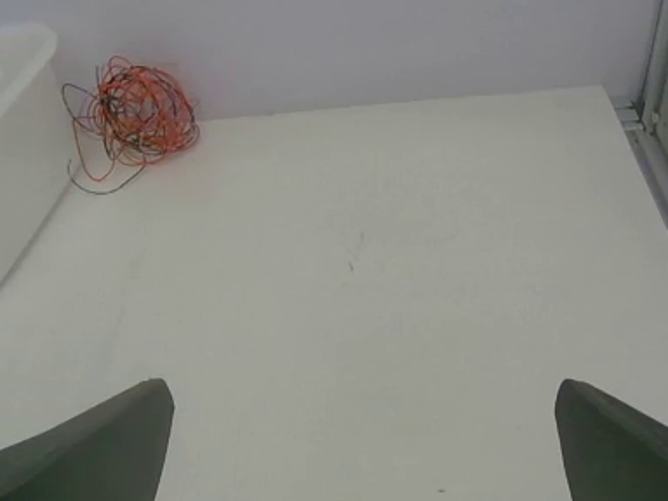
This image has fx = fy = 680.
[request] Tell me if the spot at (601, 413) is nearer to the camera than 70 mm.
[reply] no
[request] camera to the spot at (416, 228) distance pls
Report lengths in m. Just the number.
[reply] 0.670
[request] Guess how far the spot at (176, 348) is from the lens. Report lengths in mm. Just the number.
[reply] 592
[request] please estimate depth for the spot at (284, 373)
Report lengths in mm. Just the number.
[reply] 552
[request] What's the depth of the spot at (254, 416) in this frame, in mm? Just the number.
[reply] 524
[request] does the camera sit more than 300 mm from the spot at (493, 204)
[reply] yes
